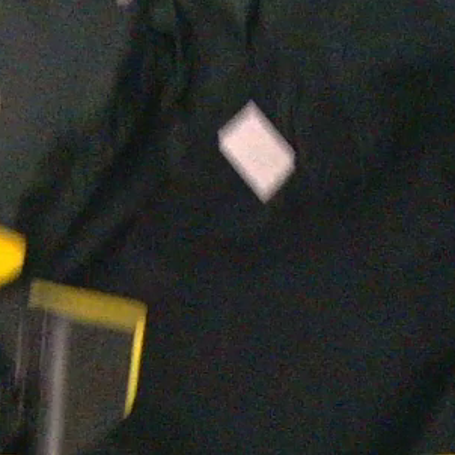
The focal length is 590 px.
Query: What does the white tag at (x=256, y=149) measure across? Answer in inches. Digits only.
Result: 1.4
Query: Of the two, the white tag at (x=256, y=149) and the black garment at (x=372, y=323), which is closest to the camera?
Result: black garment
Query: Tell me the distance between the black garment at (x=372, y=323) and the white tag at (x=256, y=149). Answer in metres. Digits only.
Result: 0.133
